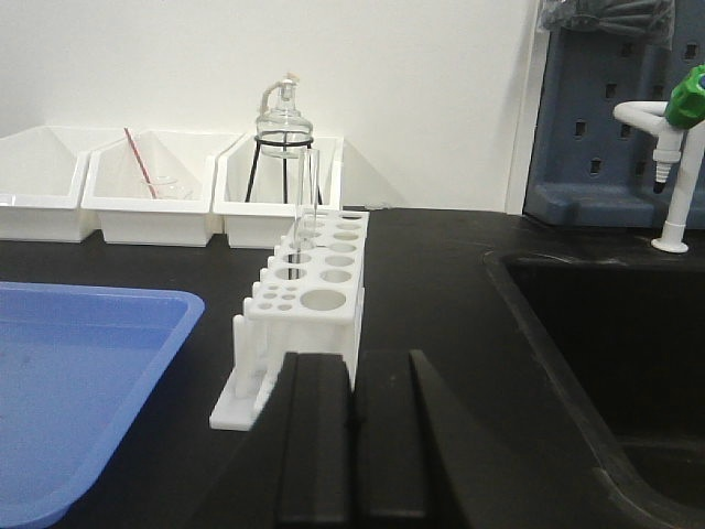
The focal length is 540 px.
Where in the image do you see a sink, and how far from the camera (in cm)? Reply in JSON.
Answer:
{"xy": [616, 353], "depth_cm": 75.1}

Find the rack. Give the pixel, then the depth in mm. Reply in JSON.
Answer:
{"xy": [314, 299], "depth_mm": 379}

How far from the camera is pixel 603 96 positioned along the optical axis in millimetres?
814

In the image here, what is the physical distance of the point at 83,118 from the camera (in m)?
0.859

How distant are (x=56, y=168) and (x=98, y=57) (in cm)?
18.2

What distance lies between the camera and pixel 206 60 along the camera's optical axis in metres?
0.826

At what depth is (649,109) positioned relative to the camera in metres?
0.676

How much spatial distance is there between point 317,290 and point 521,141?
591 millimetres

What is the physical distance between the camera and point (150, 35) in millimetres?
814

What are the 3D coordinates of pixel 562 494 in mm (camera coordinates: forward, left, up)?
(344, -131, -155)

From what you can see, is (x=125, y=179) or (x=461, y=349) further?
(x=125, y=179)

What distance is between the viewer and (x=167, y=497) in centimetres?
32.8

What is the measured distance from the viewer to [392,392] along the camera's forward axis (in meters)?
0.100

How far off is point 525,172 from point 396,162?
207mm

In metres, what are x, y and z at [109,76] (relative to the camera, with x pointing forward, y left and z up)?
(0.835, 0.370, 0.259)

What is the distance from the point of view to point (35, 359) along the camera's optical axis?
1.483ft

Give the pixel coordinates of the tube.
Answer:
(307, 198)

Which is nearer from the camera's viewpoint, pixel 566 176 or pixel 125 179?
pixel 125 179

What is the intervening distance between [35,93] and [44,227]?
0.279m

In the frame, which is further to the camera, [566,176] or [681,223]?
[566,176]
